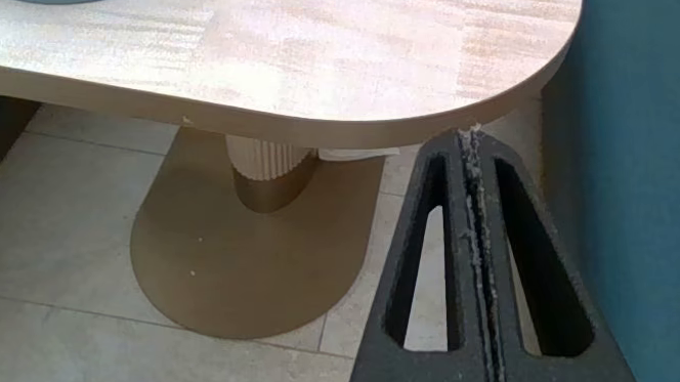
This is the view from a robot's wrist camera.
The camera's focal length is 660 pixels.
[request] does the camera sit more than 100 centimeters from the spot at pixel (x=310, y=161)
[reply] yes
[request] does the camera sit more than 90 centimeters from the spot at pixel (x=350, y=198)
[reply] yes
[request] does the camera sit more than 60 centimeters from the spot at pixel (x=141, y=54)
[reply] no
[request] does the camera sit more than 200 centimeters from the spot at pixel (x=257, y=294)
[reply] no
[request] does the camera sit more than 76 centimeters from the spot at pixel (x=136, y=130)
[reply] yes
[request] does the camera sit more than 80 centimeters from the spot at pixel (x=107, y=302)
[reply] yes
